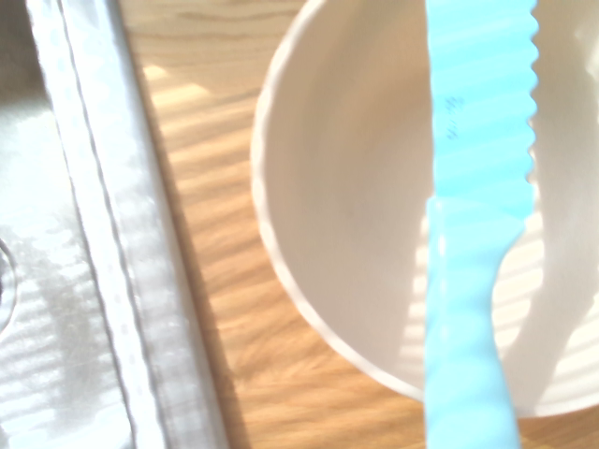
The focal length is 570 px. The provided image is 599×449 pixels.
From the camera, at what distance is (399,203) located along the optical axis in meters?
0.28

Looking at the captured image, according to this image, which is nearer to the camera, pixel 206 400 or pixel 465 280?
pixel 465 280

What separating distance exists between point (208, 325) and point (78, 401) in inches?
2.78

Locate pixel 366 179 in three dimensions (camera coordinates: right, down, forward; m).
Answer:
(0.032, -0.020, 0.275)

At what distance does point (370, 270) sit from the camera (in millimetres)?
266

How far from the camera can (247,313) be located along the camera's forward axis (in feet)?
0.93

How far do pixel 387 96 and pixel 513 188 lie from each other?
0.10 m

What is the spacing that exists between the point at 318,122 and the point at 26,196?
0.488ft

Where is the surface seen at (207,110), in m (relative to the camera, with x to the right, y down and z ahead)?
(-0.047, -0.055, 0.287)

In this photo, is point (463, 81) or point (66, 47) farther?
point (66, 47)

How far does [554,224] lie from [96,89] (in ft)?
0.78

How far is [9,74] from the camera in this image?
0.28 m

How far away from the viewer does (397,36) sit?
0.25 m

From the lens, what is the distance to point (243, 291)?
282 millimetres

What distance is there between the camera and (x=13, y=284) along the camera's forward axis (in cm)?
27.7

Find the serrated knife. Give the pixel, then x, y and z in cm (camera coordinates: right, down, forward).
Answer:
(477, 235), at (5.8, 0.5, 18.5)

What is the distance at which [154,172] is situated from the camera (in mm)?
281

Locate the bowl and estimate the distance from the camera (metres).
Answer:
(346, 187), 0.267 metres
